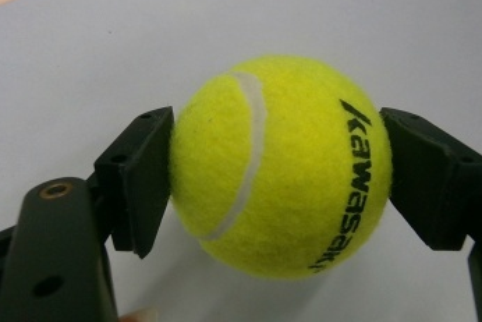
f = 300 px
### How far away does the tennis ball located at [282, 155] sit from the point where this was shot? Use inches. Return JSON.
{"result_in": 3.0}

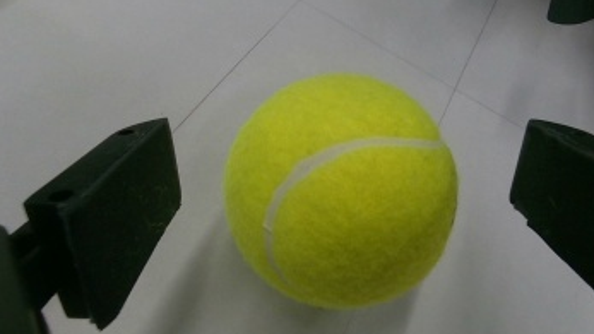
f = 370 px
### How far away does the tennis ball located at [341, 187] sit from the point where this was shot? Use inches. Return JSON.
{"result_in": 3.2}

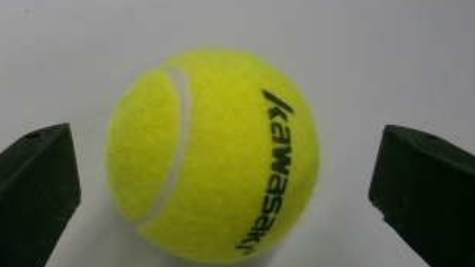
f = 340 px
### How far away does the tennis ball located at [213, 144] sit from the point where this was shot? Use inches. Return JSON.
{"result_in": 3.1}

